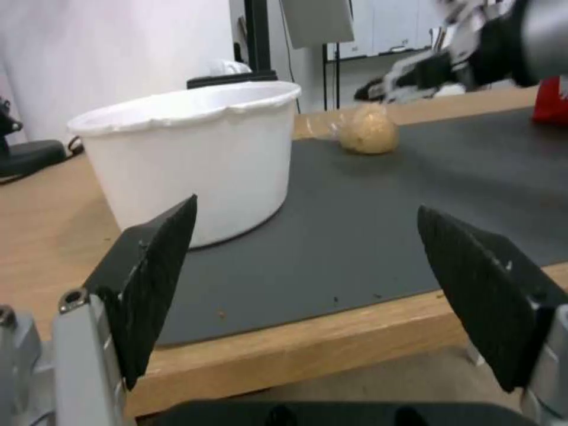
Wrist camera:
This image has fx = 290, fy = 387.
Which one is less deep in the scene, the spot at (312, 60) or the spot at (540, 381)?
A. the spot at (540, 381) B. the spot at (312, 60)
A
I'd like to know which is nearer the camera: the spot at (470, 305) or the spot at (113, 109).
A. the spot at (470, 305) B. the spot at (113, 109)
A
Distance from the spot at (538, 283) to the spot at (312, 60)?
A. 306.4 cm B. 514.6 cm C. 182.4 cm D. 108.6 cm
A
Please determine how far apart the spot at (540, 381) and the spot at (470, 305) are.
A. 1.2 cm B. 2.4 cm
B
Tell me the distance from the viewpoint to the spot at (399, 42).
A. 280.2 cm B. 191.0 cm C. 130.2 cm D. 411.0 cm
A
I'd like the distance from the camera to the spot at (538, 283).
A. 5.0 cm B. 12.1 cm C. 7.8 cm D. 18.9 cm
C
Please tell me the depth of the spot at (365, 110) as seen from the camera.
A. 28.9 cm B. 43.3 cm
B
